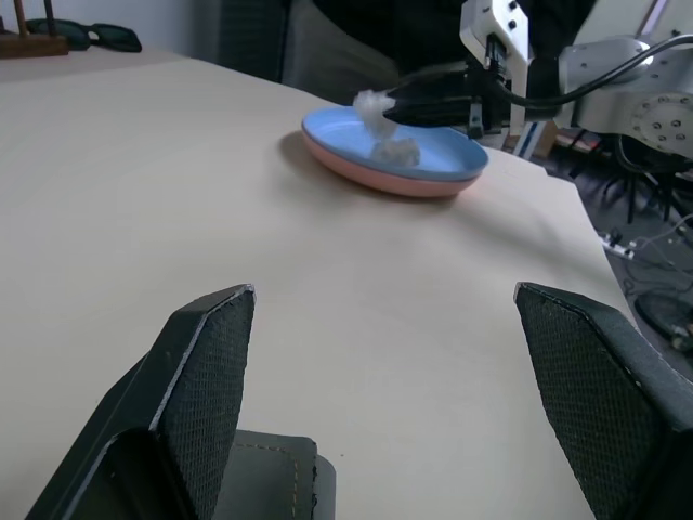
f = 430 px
1. Find which of the grey case near [276, 478] and the surface at [436, 384] lies farther from the camera.
From the camera's viewpoint, the farther of the grey case near [276, 478] and the surface at [436, 384] is the surface at [436, 384].
2. Is the surface at [428, 251] more distant from the camera than 14 centimeters? Yes or no?
yes
3. what depth is the pink plate near [412, 185] at
Looking through the camera, the pink plate near [412, 185] is about 37.4 centimeters away.
4. Would you say the surface at [322, 116] is behind the surface at [420, 104], depth-wise, from the camera's view? Yes or no?
yes
5. Please verify whether the lens is less than 20 centimeters from the surface at [309, 196]. Yes or no?
no
6. The pink plate near [412, 185] and the grey case near [276, 478]: distance?
The real-world distance between the pink plate near [412, 185] and the grey case near [276, 478] is approximately 29.2 centimeters.
7. How far away does the surface at [69, 34] sit from the point where this was shot?
Looking through the camera, the surface at [69, 34] is about 56.8 centimeters away.
